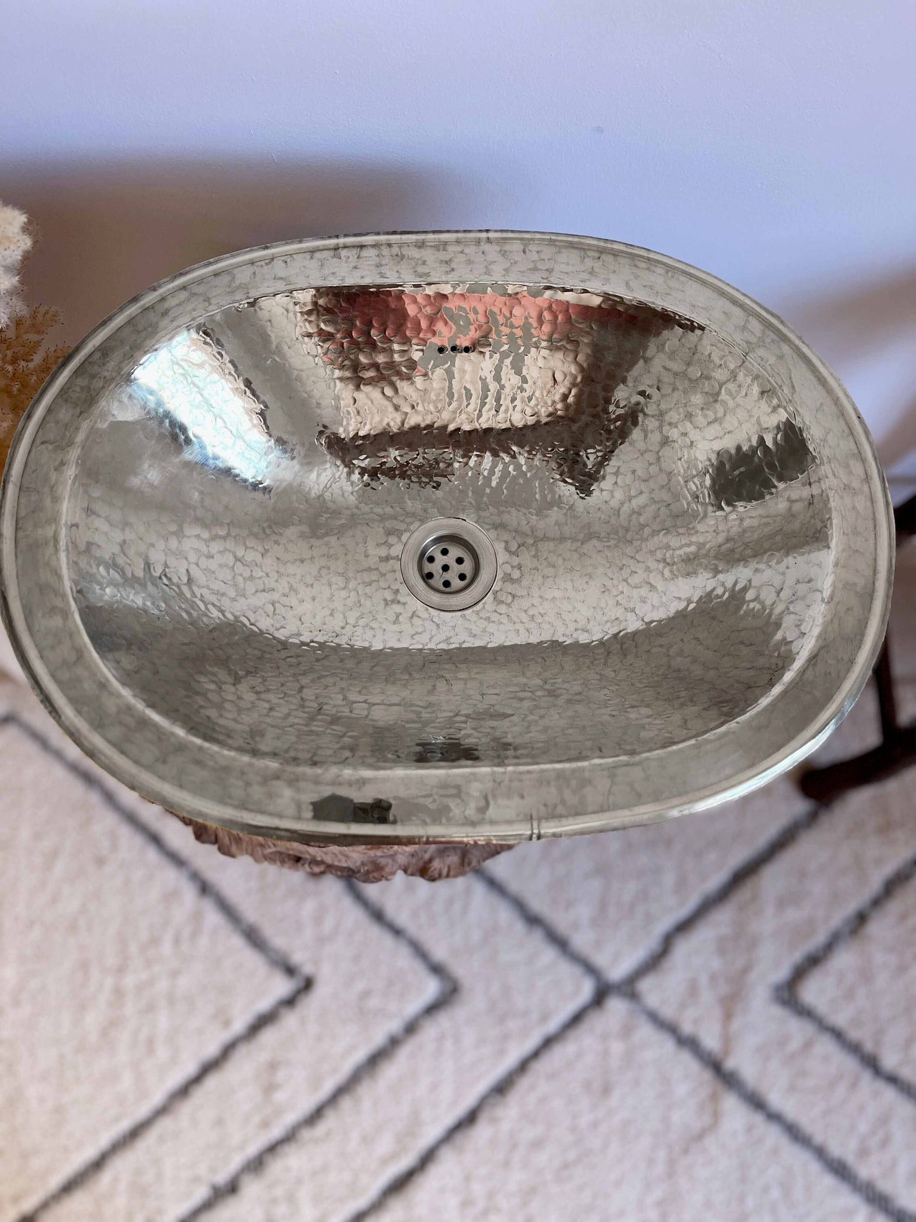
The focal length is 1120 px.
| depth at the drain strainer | 0.70 meters |
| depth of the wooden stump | 0.71 meters |
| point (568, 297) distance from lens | 0.65 meters |
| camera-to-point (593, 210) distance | 0.74 meters |
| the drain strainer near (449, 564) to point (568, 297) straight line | 0.18 meters |
